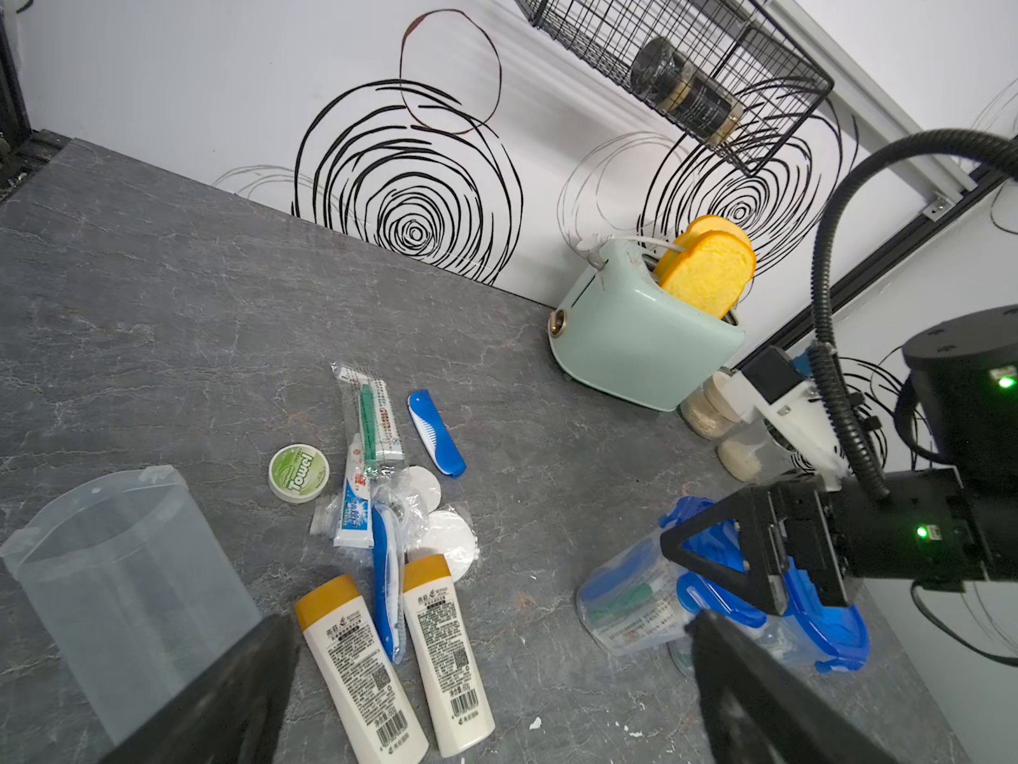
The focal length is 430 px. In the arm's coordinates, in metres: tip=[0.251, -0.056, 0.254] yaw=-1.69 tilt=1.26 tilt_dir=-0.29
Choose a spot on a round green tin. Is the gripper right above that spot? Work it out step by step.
Round green tin: pixel (299, 473)
Going straight down, the gripper lands at: (298, 742)
Offset right in the image ≈ -0.048 m
Offset up in the image ≈ 0.161 m
Image right, in the arm's axes = (cos(yaw), sin(yaw)) = (cos(-1.69), sin(-1.69)) = (-0.119, -0.993)
Image up, in the arm's axes = (-sin(yaw), cos(yaw)) = (0.993, -0.119)
Move = offset right * image right + offset up * image up = -0.048 * (-0.119, -0.993) + 0.161 * (0.993, -0.119) = (0.166, 0.029) m
Target = tip + move = (0.251, -0.056) + (0.166, 0.029) = (0.417, -0.027) m
Distance to move = sqrt(0.166^2 + 0.029^2) = 0.169 m
Lined up (within 0.02 m)? 0.169 >= 0.02, so no
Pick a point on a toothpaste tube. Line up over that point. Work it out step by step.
Toothpaste tube: pixel (353, 510)
Going straight down, the gripper lands at: (298, 742)
Offset right in the image ≈ -0.001 m
Offset up in the image ≈ 0.134 m
Image right, in the arm's axes = (cos(yaw), sin(yaw)) = (cos(-1.69), sin(-1.69)) = (-0.119, -0.993)
Image up, in the arm's axes = (-sin(yaw), cos(yaw)) = (0.993, -0.119)
Move = offset right * image right + offset up * image up = -0.001 * (-0.119, -0.993) + 0.134 * (0.993, -0.119) = (0.133, -0.015) m
Target = tip + move = (0.251, -0.056) + (0.133, -0.015) = (0.384, -0.071) m
Distance to move = sqrt(0.133^2 + (-0.015)^2) = 0.134 m
Lined up before the move (within 0.02 m)? 0.134 >= 0.02, so no
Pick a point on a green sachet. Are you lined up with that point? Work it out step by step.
Green sachet: pixel (376, 413)
Going straight down, the gripper lands at: (298, 742)
Offset right in the image ≈ -0.001 m
Offset up in the image ≈ 0.225 m
Image right, in the arm's axes = (cos(yaw), sin(yaw)) = (cos(-1.69), sin(-1.69)) = (-0.119, -0.993)
Image up, in the arm's axes = (-sin(yaw), cos(yaw)) = (0.993, -0.119)
Move = offset right * image right + offset up * image up = -0.001 * (-0.119, -0.993) + 0.225 * (0.993, -0.119) = (0.224, -0.026) m
Target = tip + move = (0.251, -0.056) + (0.224, -0.026) = (0.475, -0.082) m
Distance to move = sqrt(0.224^2 + (-0.026)^2) = 0.226 m
Lined up (within 0.02 m)? 0.226 >= 0.02, so no
